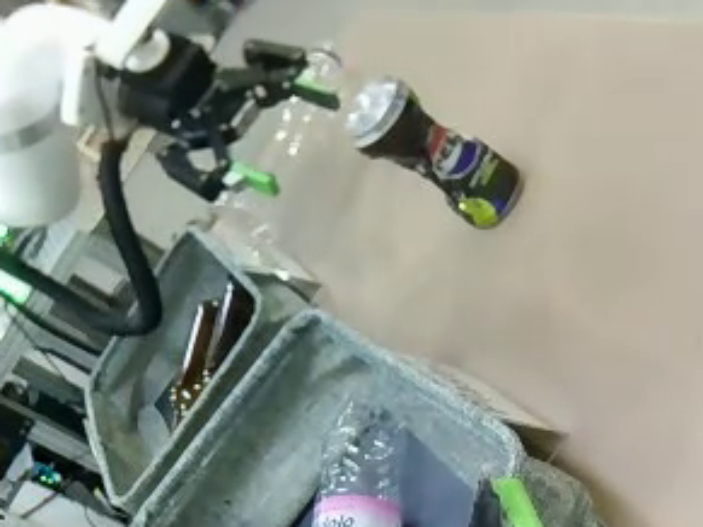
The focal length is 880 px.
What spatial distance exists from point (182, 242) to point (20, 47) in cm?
26.8

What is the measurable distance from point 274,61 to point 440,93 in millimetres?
175

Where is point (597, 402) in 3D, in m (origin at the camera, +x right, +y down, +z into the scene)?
(0.143, 0.077, 0.488)

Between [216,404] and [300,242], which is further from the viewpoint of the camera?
[300,242]

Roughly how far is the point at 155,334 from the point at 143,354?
25mm

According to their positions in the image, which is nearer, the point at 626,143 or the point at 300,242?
the point at 626,143

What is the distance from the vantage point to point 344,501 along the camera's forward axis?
0.524 m

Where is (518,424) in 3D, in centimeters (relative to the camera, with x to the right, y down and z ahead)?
(9.5, 8.9, 48.4)

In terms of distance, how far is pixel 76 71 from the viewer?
0.695 meters

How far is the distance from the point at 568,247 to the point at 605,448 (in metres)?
0.156

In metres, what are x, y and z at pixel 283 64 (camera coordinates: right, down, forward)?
(-0.053, -0.165, 0.717)

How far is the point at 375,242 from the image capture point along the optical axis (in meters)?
0.772

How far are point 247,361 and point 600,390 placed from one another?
0.292 m

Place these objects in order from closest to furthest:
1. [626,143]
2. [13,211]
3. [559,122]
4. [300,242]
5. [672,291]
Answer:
[672,291]
[626,143]
[559,122]
[13,211]
[300,242]

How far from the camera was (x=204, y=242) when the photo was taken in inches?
33.13

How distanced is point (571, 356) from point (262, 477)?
0.800ft

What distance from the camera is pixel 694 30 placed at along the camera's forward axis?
0.581 meters

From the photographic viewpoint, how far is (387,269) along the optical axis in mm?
737

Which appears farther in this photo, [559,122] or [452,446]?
[559,122]

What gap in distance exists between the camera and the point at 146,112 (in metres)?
0.710

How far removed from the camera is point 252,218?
3.290 ft

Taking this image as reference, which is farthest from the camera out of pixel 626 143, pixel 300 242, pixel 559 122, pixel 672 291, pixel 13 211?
pixel 300 242

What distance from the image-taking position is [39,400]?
228.7 cm
